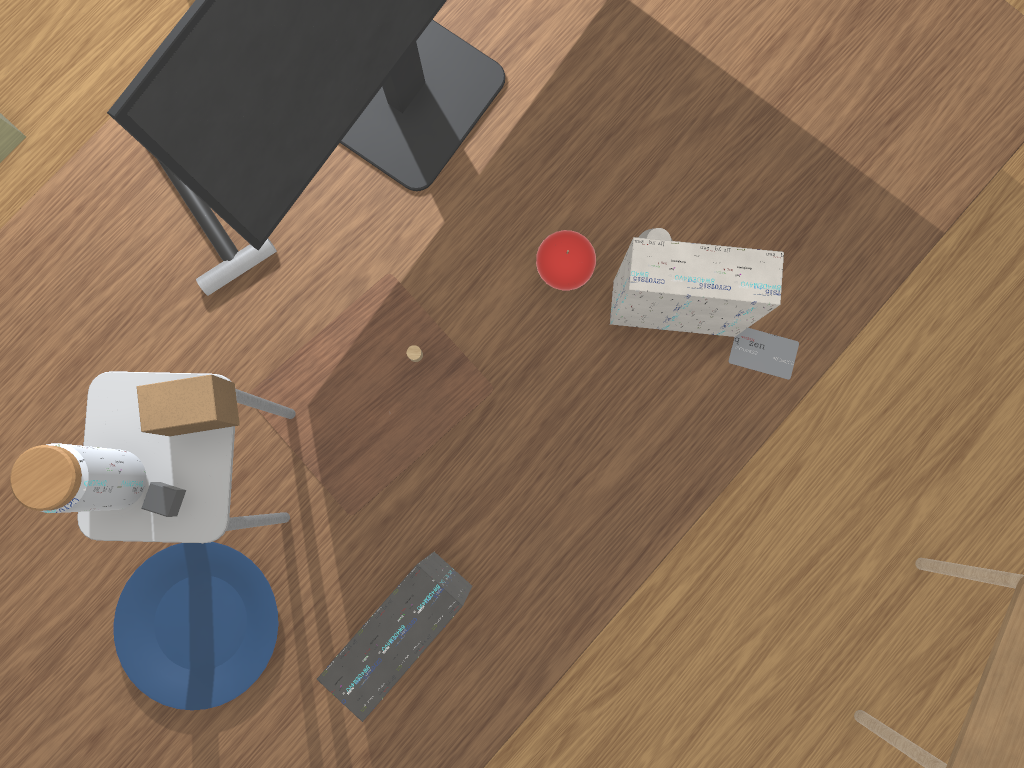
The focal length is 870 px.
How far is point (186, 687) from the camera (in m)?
1.122
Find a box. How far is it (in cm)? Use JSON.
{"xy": [695, 287], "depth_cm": 98.0}
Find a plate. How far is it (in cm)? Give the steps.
Location: (195, 625)
Edges: (114, 626), (277, 626)
Apparent size = 277 - 114 = 163 px
Actual size ≈ 21.0 cm
Depth = focal length · actual size / apparent size = 870 · 21.0 / 163 = 112.1 cm
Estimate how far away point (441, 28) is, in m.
1.230
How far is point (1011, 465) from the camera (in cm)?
207.8
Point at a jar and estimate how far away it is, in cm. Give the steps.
Location: (77, 478)
Edges: (78, 445), (78, 511)
Apparent size = 511 - 445 = 66 px
Actual size ≈ 5.8 cm
Depth = focal length · actual size / apparent size = 870 · 5.8 / 66 = 76.5 cm
